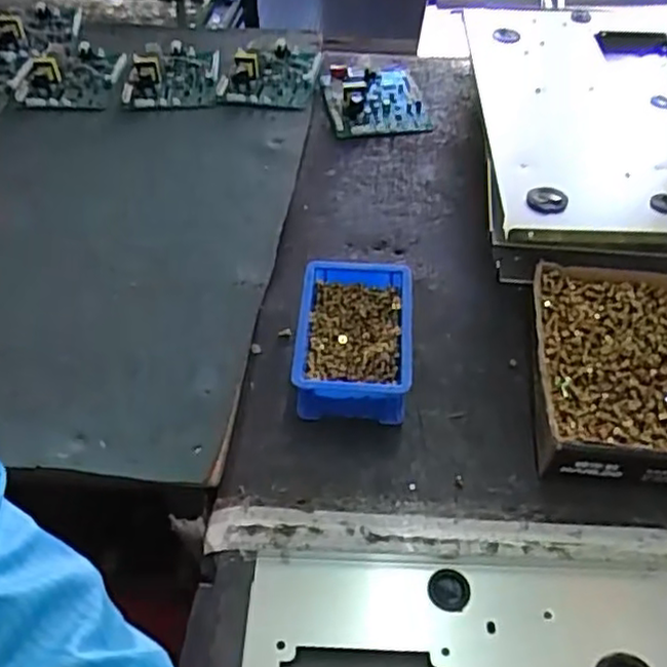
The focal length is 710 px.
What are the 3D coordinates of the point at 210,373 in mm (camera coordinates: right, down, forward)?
(-115, 37, 666)

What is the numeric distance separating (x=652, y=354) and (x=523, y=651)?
28.8 cm

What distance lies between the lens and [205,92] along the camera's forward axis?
0.99 meters

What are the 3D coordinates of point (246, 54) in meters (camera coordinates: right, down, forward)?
(-0.119, -0.383, 0.980)

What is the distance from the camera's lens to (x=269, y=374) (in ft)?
2.19

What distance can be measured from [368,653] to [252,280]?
0.39 metres

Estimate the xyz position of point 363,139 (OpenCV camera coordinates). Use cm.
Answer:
(3.8, -24.4, 89.6)

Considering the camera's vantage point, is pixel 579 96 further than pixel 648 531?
Yes

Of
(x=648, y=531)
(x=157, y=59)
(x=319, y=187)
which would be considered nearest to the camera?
(x=648, y=531)

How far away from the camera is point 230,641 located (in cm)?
48.9

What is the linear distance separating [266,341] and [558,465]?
11.42 inches

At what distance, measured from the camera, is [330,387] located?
0.59m

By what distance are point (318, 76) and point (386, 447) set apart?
589 mm

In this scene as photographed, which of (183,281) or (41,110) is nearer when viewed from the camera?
(183,281)

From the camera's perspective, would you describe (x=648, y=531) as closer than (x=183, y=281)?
Yes

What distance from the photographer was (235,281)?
738 millimetres

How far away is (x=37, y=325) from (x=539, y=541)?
533 mm

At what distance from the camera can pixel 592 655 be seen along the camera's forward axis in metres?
0.48

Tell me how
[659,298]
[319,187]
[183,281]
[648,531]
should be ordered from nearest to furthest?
[648,531], [659,298], [183,281], [319,187]

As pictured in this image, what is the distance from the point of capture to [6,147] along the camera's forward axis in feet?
3.17

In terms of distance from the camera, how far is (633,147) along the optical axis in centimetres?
99.2

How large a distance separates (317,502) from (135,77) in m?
0.72

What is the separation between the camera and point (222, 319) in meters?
0.71
